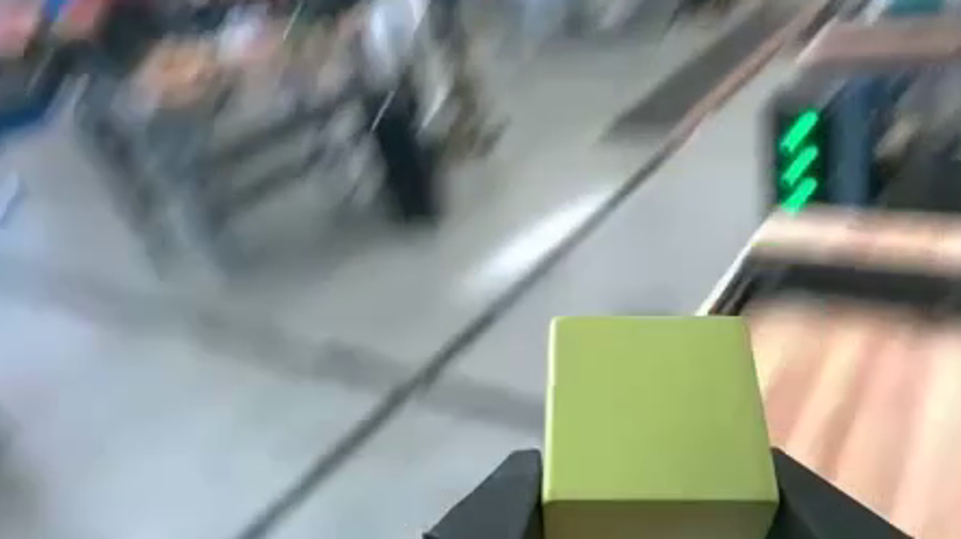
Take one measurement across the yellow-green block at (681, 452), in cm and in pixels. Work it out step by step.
Real span ≈ 3.0 cm
Opposite edges: (544, 452), (769, 452)
Apparent span = 769 - 544 = 225 px
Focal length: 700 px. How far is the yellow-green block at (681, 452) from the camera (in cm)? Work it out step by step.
Distance from the camera = focal length · real span / apparent span = 700 · 3.0 / 225 = 9.3 cm
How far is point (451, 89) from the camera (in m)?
4.464
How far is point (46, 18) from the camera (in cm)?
347.9
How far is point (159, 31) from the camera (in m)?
3.595
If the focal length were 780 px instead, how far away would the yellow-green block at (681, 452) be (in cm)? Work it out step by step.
Distance from the camera = focal length · real span / apparent span = 780 · 3.0 / 225 = 10.4 cm
